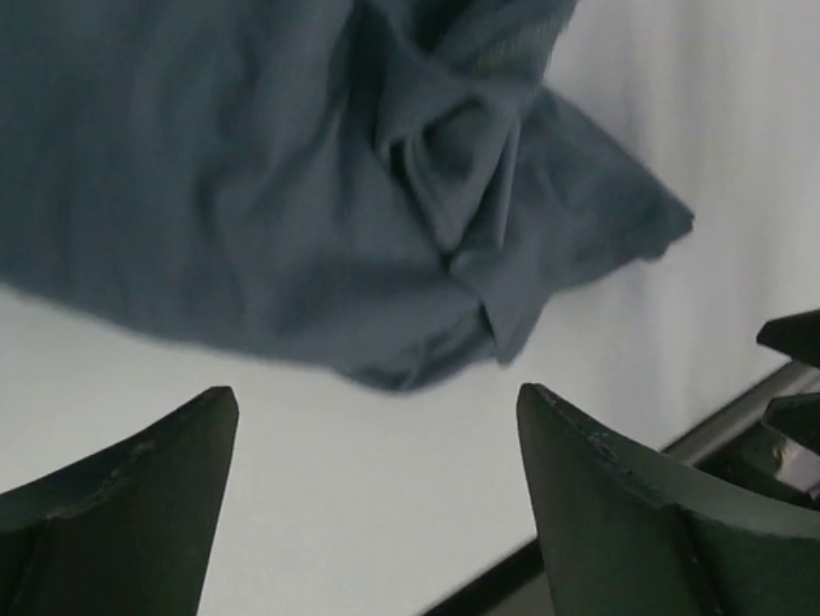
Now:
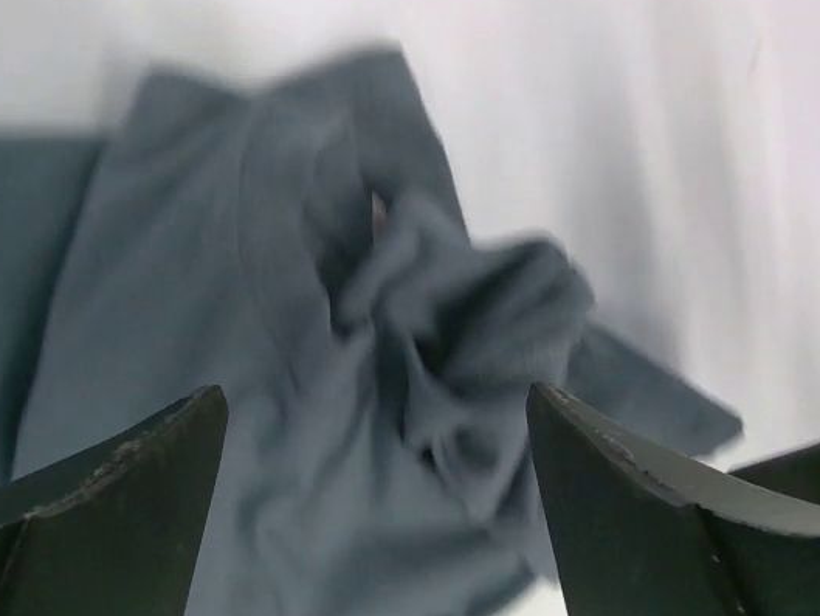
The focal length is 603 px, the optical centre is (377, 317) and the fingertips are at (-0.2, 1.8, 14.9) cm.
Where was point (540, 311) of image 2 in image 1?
out of view
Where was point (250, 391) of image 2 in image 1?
[213, 42]
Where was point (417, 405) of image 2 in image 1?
[392, 101]
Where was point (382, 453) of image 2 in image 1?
[349, 164]
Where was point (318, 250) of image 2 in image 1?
out of view
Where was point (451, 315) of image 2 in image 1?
[431, 16]
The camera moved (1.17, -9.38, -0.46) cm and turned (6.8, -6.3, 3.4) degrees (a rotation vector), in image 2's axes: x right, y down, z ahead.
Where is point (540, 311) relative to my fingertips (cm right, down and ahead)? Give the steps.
Match in image 1: out of view, so can't triangulate
Depth ≈ 23.7 cm
Right of the camera = (x − centre x) × depth / focal length = (540 − 377) × 23.7 / 603 = 6.4 cm
Down from the camera = (y − centre y) × depth / focal length = (311 − 317) × 23.7 / 603 = -0.2 cm
Offset = (right, down, depth) − fingertips = (6.4, -0.2, 23.7) − (-0.2, 1.8, 14.9) = (6.6, -2.0, 8.8) cm
If I closed now, would that point be between the fingertips? no
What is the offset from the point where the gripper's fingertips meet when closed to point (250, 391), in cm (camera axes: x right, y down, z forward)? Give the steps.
Match in image 1: (213, 42)
Lens distortion: small
Without the rotation = (213, 42) rotated by (-6.8, 6.3, -3.4) degrees = (275, 137)
Shift in y = 137 − 391 = -254 px
Pixels from centre = 137 − 317 = -180 px
Depth = (focal length × move down − pixels from centre × move ahead) / shift = (603 × (-9.38) − (-180) × (-0.46)) / (-254) = (-5656.14 − 82.8) / (-254) = -5738.94 / (-254) = 22.6 cm
Right of the camera = (x − centre x) × depth / focal length = (250 − 377) × 22.6 / 603 = -4.8 cm
Down from the camera = (y − centre y) × depth / focal length = (391 − 317) × 22.6 / 603 = 2.8 cm
Offset = (right, down, depth) − fingertips = (-4.8, 2.8, 22.6) − (-0.2, 1.8, 14.9) = (-4.6, 1.0, 7.7) cm
If I closed now, would that point be between the fingertips? no
